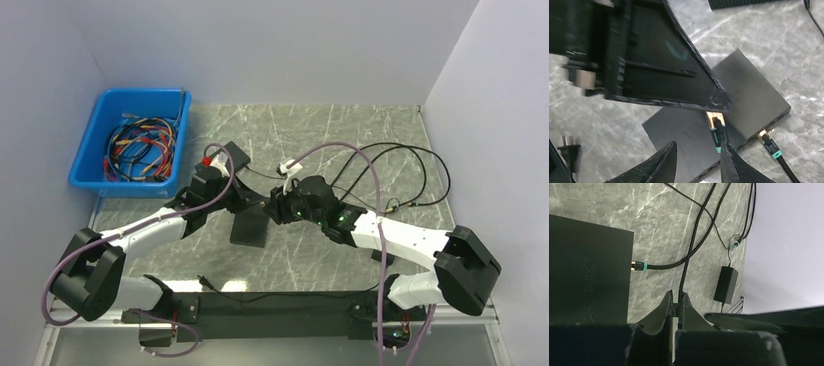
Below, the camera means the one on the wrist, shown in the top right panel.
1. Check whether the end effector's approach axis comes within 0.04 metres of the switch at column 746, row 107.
No.
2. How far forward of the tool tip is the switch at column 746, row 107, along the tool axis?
9.7 centimetres.
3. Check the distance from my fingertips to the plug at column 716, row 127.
3.0 centimetres.
